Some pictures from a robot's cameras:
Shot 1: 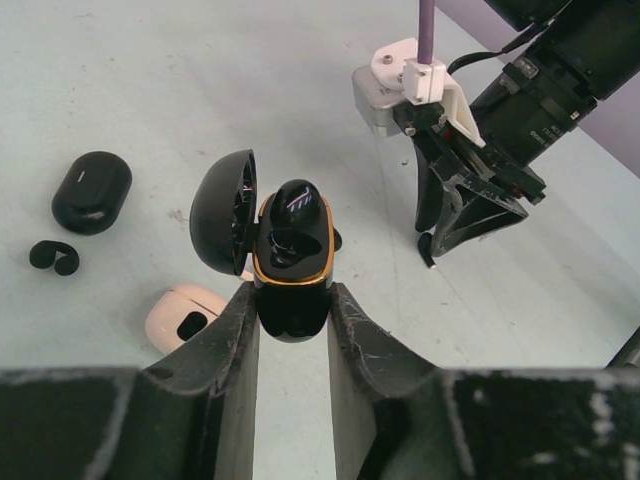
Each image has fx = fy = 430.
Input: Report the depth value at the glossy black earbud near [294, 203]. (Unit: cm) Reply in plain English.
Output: In camera coordinates, the glossy black earbud near [294, 203] has a depth of 13.2 centimeters.
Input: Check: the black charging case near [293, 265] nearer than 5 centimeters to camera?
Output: No.
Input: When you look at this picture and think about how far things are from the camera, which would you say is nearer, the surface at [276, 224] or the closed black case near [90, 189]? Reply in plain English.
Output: Comparing the surface at [276, 224] with the closed black case near [90, 189], the nearer to the camera is the surface at [276, 224].
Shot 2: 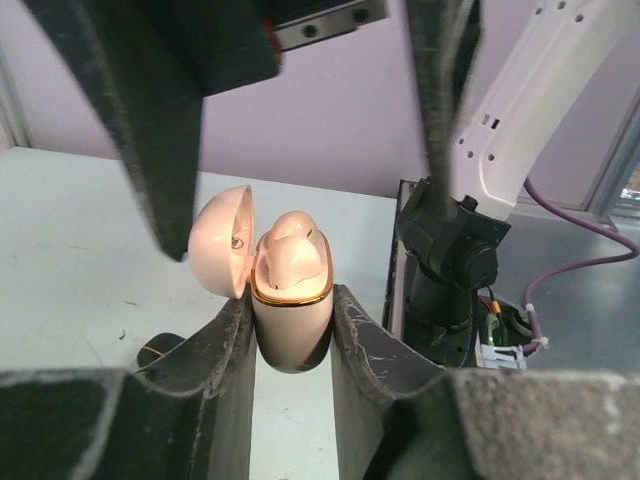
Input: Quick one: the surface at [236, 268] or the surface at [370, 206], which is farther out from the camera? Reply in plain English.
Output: Comparing the surface at [370, 206] with the surface at [236, 268], the object at greater depth is the surface at [370, 206].
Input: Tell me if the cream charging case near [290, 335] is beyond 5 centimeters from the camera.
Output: Yes.
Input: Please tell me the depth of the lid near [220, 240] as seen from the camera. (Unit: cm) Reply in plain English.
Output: Relative to the camera, the lid near [220, 240] sits at a depth of 10.8 centimeters.
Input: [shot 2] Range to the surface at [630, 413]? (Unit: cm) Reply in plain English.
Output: The distance between the lens and the surface at [630, 413] is 3.3 centimeters.
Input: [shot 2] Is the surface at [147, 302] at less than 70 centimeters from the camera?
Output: Yes.
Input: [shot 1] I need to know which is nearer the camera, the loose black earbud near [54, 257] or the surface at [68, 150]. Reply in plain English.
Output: Of the loose black earbud near [54, 257] and the surface at [68, 150], nearest the camera position is the loose black earbud near [54, 257].
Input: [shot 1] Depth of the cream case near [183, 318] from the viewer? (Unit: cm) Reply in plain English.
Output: The distance between the lens and the cream case near [183, 318] is 24.0 centimeters.
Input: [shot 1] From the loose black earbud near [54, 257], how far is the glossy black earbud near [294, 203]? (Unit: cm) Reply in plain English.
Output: The actual distance between the loose black earbud near [54, 257] and the glossy black earbud near [294, 203] is close to 19.6 centimeters.
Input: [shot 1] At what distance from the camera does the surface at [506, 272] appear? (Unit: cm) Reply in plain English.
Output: The camera is separated from the surface at [506, 272] by 39.4 centimeters.
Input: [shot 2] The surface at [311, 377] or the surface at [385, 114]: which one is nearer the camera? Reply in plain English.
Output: Between the surface at [385, 114] and the surface at [311, 377], the nearer to the camera turns out to be the surface at [311, 377].
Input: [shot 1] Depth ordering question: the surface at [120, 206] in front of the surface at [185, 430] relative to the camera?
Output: No.
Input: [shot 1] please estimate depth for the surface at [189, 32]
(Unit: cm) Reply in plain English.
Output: Relative to the camera, the surface at [189, 32] sits at a depth of 45.3 centimeters.
